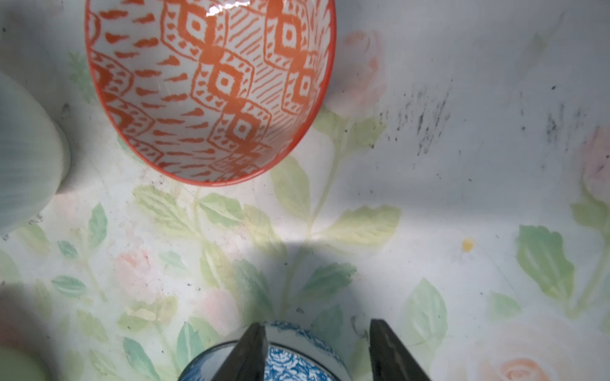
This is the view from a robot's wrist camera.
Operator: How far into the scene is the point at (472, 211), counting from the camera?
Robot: about 15 cm
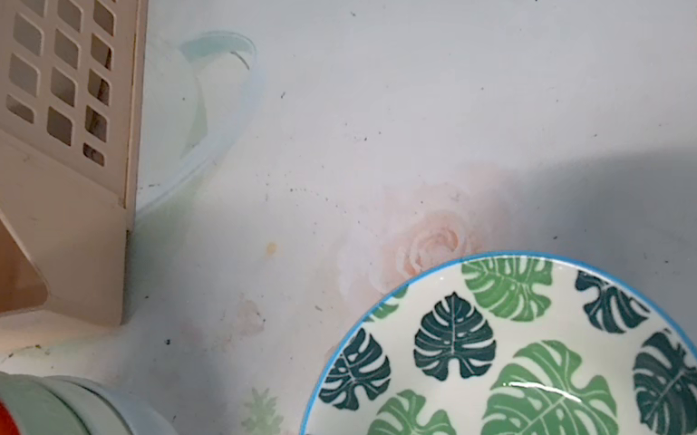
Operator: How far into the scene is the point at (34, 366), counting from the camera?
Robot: about 37 cm
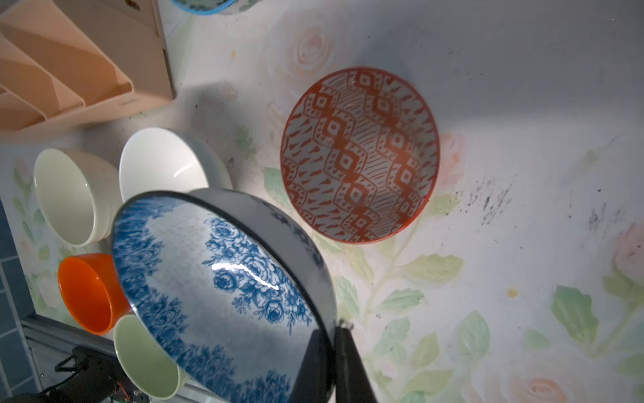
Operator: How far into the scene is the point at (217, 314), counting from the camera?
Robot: about 14 cm
